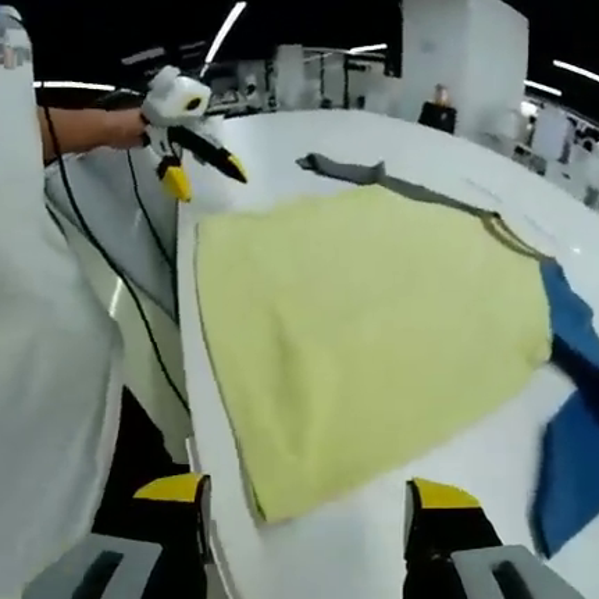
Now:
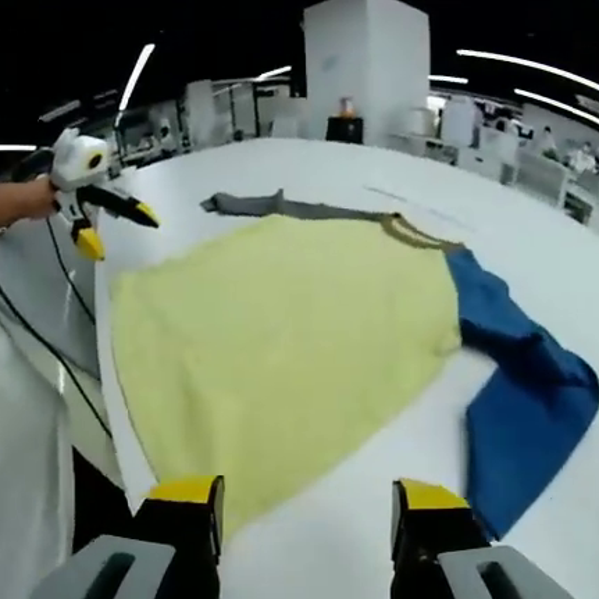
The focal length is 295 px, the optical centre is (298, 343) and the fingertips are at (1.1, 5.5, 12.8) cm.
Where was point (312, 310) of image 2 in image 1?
[414, 289]
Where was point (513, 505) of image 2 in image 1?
[567, 526]
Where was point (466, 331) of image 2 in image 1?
[556, 346]
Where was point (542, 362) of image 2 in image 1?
out of view
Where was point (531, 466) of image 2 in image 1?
[588, 494]
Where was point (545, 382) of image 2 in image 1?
out of view
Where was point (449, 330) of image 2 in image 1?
[542, 341]
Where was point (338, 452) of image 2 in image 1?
[428, 440]
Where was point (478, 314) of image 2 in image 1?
[567, 334]
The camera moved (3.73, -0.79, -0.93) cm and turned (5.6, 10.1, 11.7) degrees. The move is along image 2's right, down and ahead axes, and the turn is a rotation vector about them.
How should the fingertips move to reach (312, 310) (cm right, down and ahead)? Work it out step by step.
In image 1: (414, 289)
Lens distortion: too large to triangulate
Depth by eye: about 27.2 cm
Right of the camera = (x - centre x) * depth / focal length = (312 - 298) * 27.2 / 295 = 1.3 cm
Down from the camera = (y - centre y) * depth / focal length = (310 - 343) * 27.2 / 295 = -3.0 cm
From the fingertips = (right, down, depth) - fingertips = (1.3, -3.0, 27.2) - (1.1, 5.5, 12.8) = (0.2, -8.5, 14.4) cm
Between the fingers? no
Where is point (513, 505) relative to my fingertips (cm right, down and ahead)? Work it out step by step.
In image 1: (567, 526)
Lens distortion: too large to triangulate
Depth by eye: about 12.8 cm
Right of the camera: about 13.6 cm
Down from the camera: about 10.2 cm
From the fingertips = (right, down, depth) - fingertips = (13.6, 10.2, 12.8) - (1.1, 5.5, 12.8) = (12.5, 4.7, 0.0) cm
Between the fingers? no
